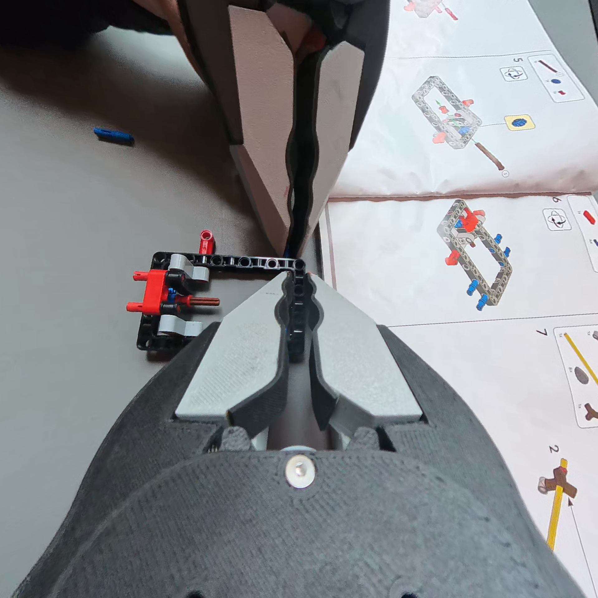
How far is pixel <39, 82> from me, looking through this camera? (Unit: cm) Maybe 17.8 cm.
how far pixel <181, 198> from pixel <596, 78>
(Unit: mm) 339 mm
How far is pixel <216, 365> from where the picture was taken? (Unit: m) 0.078 m, roughly.
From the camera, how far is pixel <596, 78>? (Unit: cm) About 20.3 cm.
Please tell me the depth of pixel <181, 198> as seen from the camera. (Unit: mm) Approximately 163 mm.
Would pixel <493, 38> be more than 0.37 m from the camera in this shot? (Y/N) N
